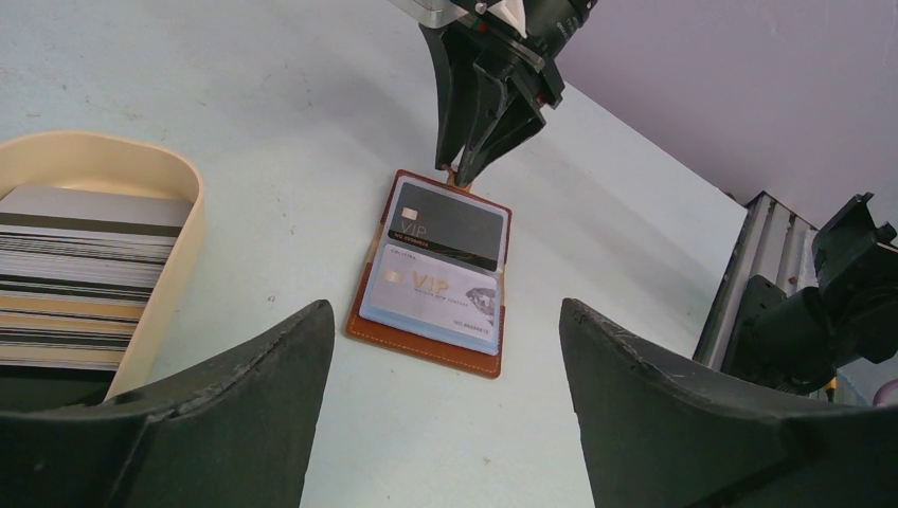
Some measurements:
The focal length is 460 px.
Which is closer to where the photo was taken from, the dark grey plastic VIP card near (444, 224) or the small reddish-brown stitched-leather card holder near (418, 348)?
the small reddish-brown stitched-leather card holder
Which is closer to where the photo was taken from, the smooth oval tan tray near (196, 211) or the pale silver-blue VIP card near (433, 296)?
the smooth oval tan tray
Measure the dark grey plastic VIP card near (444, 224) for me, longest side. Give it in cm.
8.7 cm
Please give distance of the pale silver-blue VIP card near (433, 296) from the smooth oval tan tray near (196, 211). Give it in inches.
6.0 in
